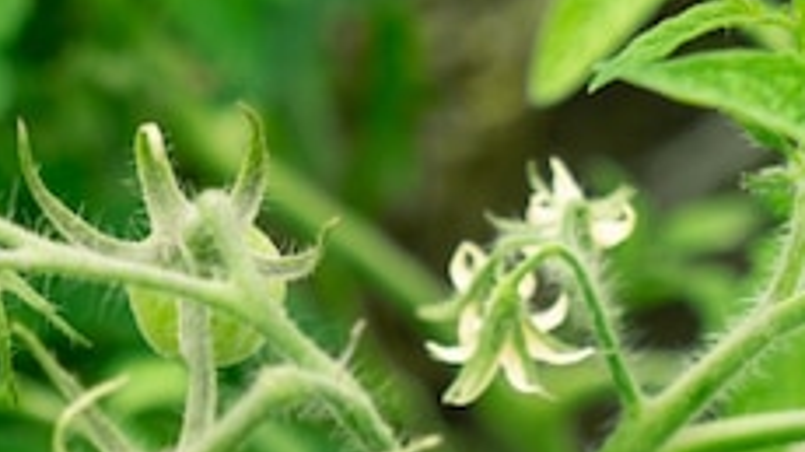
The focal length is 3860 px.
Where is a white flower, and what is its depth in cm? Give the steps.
Position in the image: (530, 285)
Opposite edges: (453, 401), (614, 190)
Size in pixels = √((614 − 453)² + (401 − 190)²) = 265 px
True size ≈ 2.9 cm
Depth = focal length × true size ÷ size in pixels = 3860 × 2.9 ÷ 265 = 42.2 cm
